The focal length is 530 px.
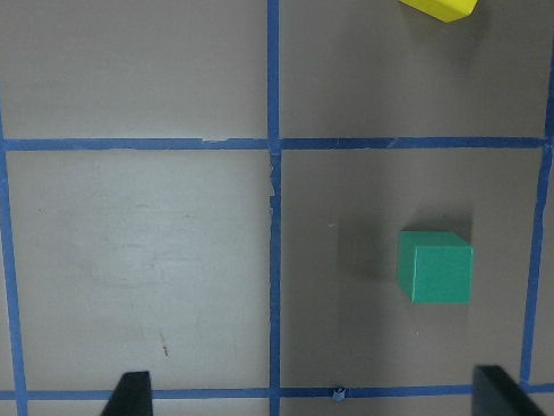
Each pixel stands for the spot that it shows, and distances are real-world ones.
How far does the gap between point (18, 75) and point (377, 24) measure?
30.5 cm

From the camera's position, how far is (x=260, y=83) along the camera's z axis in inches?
17.50

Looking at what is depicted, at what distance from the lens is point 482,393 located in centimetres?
14.0

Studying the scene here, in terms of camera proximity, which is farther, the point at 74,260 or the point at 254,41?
the point at 74,260

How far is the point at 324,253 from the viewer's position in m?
0.479

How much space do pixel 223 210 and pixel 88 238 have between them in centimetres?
12.3

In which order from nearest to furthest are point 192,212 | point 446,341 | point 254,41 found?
1. point 254,41
2. point 192,212
3. point 446,341

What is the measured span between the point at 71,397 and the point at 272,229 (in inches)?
9.87

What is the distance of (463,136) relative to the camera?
0.461 m

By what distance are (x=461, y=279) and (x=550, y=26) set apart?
22.7 centimetres

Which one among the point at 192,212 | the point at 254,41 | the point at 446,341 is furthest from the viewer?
the point at 446,341

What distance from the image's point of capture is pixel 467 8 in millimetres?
390

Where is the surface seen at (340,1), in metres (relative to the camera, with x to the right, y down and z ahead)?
(0.053, -0.171, 0.432)

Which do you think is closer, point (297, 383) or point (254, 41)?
point (254, 41)

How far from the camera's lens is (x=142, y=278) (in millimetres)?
478

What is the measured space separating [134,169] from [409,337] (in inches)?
11.68

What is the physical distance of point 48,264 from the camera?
472mm

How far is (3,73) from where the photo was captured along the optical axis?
434 millimetres

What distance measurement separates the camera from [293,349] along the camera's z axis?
49.9 centimetres

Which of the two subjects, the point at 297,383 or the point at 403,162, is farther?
the point at 297,383

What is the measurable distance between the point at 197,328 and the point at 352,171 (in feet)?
0.665

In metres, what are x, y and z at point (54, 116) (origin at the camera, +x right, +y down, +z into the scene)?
(-0.190, -0.079, 0.444)

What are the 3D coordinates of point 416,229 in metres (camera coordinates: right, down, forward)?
(0.126, 0.019, 0.478)
